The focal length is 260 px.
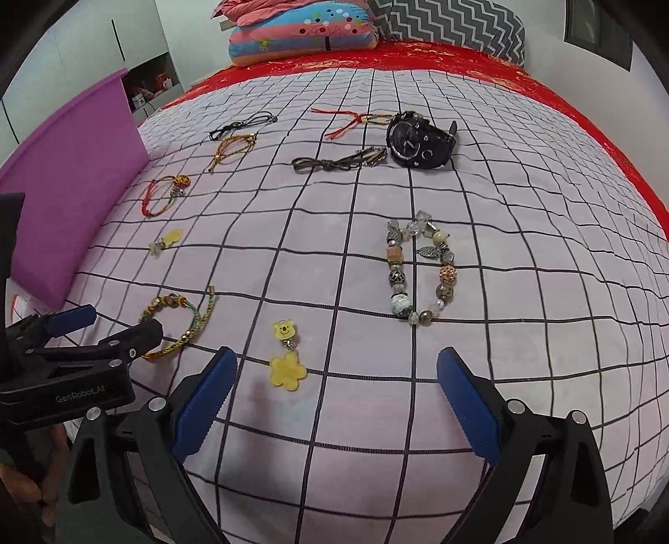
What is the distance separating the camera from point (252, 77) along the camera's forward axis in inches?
23.83

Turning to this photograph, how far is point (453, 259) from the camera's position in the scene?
0.529 ft

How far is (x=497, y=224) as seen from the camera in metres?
0.17

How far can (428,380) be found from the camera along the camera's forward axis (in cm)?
12.4

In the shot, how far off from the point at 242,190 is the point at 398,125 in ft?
0.53

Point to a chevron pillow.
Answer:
(452, 25)

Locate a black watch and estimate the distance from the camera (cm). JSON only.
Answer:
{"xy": [418, 139], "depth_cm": 19.5}

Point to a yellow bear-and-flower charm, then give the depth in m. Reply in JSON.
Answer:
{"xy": [287, 356], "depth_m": 0.136}

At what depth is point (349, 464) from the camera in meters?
0.10

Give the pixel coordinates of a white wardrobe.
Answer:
(84, 55)

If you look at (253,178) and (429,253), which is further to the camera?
(253,178)

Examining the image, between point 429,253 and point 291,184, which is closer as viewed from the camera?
point 429,253

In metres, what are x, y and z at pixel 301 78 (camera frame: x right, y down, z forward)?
(-0.085, -0.506, 0.473)

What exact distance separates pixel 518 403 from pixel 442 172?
212mm

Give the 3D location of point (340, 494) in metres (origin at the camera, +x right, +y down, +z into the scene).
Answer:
(0.002, 0.103, 0.095)

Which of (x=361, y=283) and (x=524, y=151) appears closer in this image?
(x=361, y=283)

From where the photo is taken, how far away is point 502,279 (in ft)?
0.48

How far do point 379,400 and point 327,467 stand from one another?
44 mm

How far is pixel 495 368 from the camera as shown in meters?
0.12

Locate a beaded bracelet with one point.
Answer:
(418, 272)

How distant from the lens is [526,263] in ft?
0.49

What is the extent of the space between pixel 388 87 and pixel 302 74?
27.7 cm

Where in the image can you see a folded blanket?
(301, 33)
